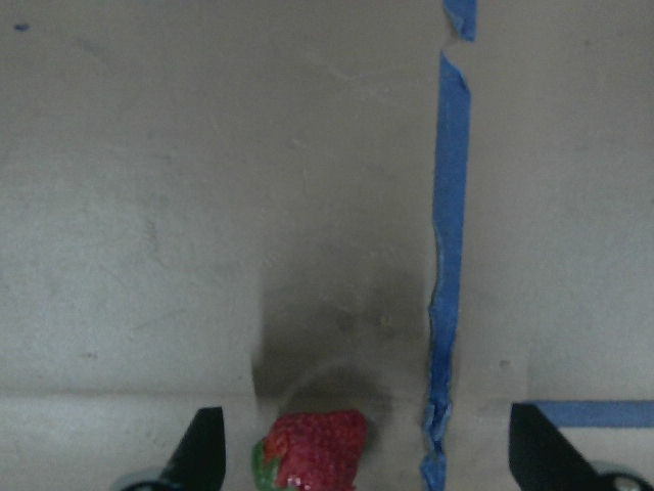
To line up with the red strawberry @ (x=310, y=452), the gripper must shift left.
